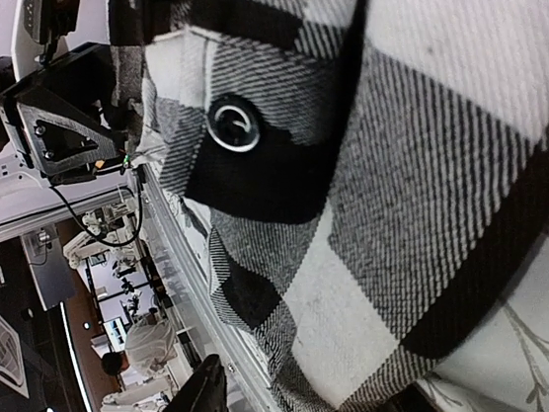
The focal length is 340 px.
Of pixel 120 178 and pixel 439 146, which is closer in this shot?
pixel 439 146

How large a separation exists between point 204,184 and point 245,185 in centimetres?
1.0

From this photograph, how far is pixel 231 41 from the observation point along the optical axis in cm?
5.4

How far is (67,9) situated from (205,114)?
19.9 cm

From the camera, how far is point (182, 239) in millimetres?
324

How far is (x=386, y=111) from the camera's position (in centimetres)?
4.4

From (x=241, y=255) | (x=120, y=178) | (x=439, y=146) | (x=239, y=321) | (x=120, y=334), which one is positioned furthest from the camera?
(x=120, y=334)

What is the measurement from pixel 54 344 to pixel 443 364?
4.628 meters

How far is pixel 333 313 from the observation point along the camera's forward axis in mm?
66

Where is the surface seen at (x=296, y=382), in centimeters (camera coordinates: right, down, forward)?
(0.6, 4.9, 8.5)

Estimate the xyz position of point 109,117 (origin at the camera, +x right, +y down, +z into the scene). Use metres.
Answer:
(-0.136, -0.071, 0.246)

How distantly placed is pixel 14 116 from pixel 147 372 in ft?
9.252

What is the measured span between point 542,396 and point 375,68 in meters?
0.071

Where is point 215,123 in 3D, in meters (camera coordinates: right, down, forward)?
(-0.012, -0.016, 0.064)

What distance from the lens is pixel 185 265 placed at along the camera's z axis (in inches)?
14.41

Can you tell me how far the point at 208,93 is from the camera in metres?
0.062

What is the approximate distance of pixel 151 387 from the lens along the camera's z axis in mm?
899

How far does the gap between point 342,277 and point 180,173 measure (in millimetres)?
43

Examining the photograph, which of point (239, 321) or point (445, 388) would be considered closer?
point (445, 388)

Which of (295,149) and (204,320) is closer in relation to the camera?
(295,149)

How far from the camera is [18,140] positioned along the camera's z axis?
0.193 metres

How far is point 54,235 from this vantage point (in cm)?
98.5

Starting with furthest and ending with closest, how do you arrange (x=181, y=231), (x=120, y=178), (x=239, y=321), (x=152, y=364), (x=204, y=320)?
1. (x=152, y=364)
2. (x=120, y=178)
3. (x=204, y=320)
4. (x=181, y=231)
5. (x=239, y=321)
